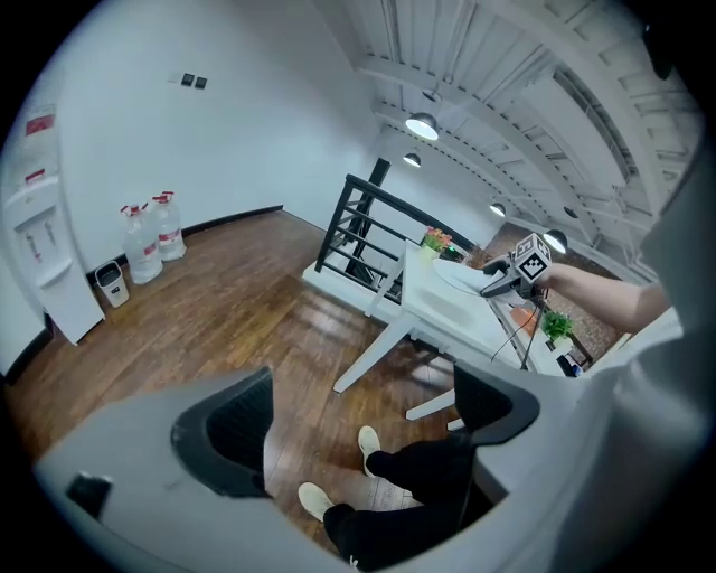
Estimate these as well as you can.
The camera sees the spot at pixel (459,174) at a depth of 481 centimetres.
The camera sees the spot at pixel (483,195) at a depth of 496 centimetres.
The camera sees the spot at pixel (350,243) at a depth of 265 centimetres.
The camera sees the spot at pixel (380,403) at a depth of 100 centimetres.
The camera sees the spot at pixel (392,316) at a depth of 164 centimetres.
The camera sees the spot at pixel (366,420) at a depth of 87 centimetres.
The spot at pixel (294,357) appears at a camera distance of 101 centimetres.
